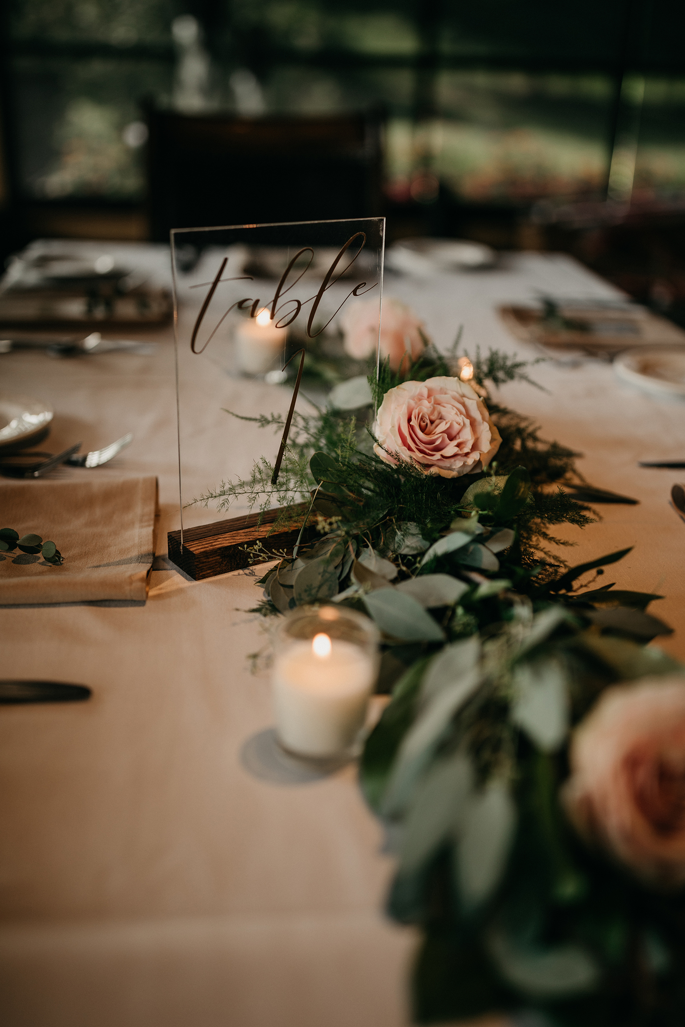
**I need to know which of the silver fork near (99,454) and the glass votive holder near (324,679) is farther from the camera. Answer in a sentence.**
That's the silver fork.

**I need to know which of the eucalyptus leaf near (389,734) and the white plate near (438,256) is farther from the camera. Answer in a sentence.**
That's the white plate.

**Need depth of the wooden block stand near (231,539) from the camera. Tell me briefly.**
Roughly 624 mm.

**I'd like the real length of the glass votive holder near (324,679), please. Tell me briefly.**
70 mm or so.

